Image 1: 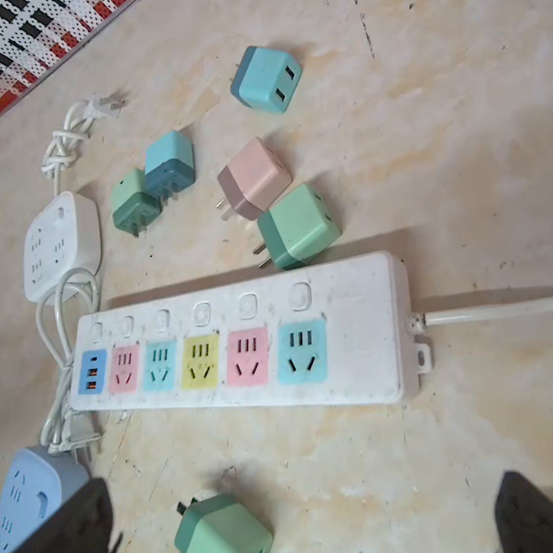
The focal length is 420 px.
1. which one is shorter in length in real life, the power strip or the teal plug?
teal plug
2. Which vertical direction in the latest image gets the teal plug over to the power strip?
down
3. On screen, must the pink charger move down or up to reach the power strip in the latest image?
down
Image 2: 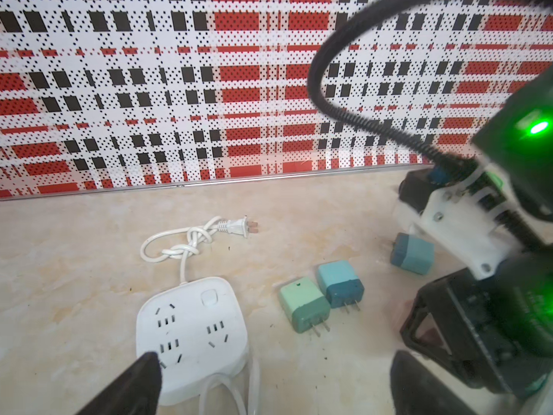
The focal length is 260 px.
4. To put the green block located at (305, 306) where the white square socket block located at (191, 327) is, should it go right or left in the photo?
left
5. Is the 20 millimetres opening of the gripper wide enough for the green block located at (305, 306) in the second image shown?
No
